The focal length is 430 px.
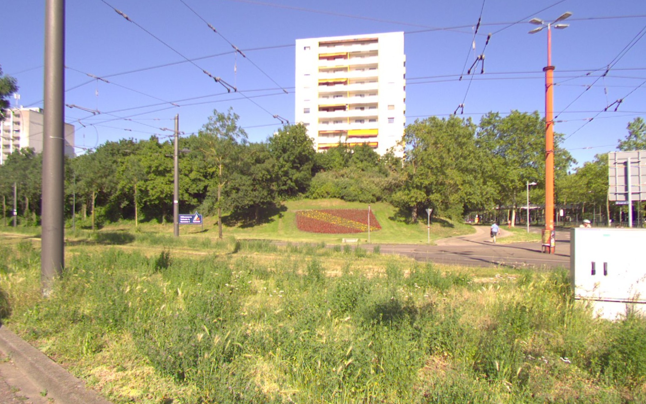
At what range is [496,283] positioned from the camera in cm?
1042

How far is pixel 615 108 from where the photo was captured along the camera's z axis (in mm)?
14795

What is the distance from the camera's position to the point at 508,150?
71066mm

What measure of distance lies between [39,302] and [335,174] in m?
51.4

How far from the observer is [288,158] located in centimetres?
5277

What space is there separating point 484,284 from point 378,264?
4.87 meters

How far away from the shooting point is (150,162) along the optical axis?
174 feet

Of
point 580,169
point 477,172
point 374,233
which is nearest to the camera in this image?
point 374,233

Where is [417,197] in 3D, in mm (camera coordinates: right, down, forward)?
(9771, -423, 44233)

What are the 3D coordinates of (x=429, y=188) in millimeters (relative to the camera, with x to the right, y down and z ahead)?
(11467, -1463, 46332)

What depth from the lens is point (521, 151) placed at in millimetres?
71443

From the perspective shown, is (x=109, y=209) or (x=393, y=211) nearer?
(x=393, y=211)

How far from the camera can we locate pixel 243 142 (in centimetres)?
2523

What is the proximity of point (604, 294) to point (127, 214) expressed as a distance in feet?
229

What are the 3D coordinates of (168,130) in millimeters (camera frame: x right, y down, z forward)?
(-6745, -3018, 18701)

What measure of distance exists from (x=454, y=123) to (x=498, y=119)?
7.56 meters

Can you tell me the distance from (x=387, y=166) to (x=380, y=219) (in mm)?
13440

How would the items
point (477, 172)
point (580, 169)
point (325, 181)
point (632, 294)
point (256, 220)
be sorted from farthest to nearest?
1. point (580, 169)
2. point (477, 172)
3. point (325, 181)
4. point (256, 220)
5. point (632, 294)

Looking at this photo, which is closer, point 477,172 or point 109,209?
point 477,172

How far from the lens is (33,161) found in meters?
52.3

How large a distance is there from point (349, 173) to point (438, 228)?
14.0 metres

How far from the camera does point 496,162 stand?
70852 mm

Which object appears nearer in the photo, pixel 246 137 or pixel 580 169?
pixel 246 137
